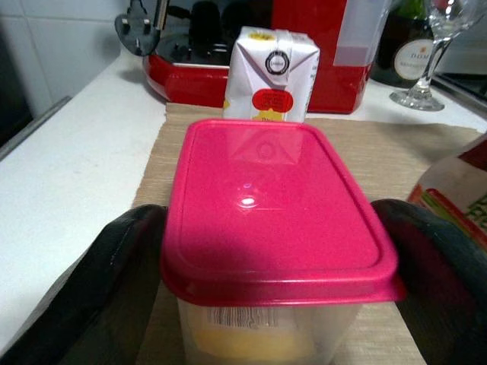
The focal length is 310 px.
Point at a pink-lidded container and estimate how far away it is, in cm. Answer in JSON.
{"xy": [278, 247], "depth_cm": 8.1}
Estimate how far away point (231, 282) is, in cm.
6.8
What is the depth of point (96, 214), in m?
0.198
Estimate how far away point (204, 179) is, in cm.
10.5
